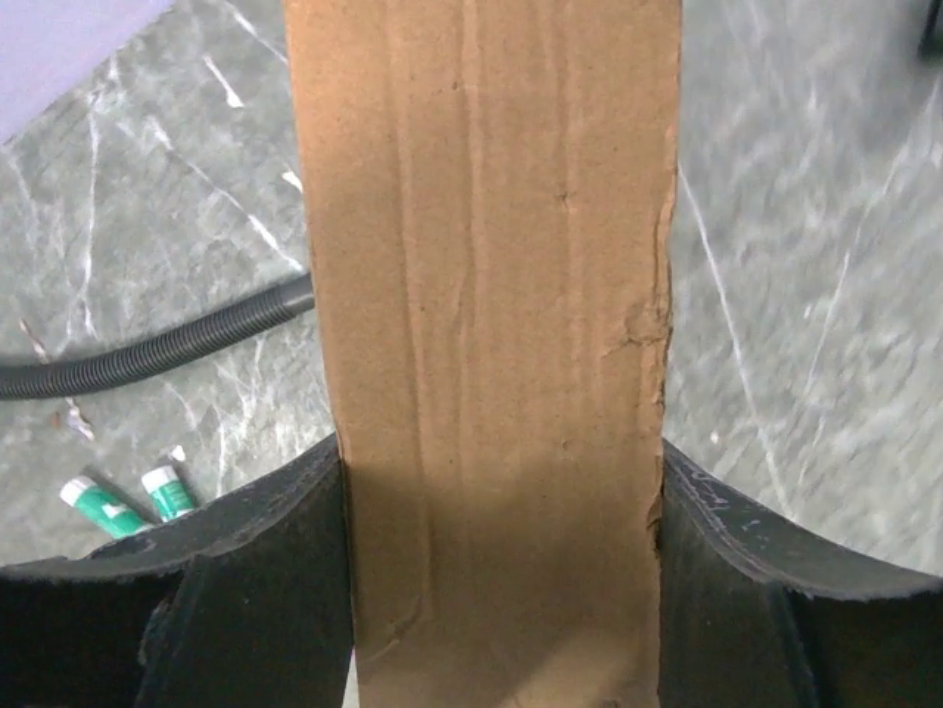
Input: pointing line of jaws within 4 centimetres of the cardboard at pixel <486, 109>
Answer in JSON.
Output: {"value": false}
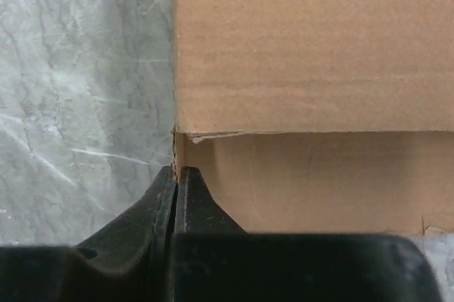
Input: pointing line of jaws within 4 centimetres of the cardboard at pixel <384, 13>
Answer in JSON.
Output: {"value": false}
